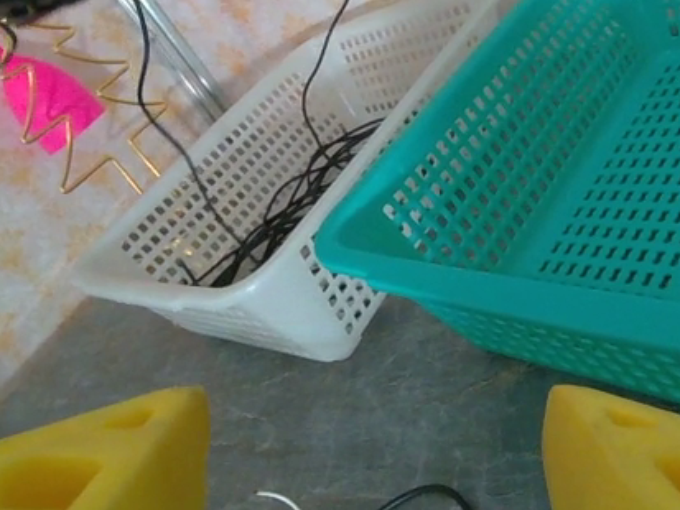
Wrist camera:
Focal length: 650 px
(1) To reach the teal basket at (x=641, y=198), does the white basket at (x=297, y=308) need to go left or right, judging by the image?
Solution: right
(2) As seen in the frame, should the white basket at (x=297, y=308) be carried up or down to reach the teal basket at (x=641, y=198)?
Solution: up
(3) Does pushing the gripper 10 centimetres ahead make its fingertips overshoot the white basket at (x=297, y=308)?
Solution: no
